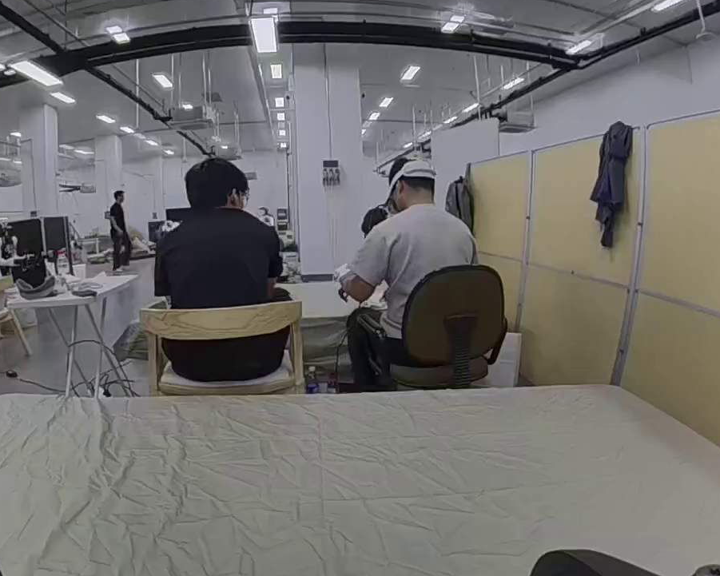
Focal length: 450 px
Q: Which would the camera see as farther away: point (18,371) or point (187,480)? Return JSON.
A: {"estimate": "point (18,371)"}
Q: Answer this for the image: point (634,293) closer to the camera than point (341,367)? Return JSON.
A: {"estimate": true}
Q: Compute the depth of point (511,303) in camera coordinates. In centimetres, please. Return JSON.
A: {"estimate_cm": 282}
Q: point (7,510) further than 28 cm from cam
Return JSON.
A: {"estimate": true}
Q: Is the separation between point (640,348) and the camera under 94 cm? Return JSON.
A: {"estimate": false}
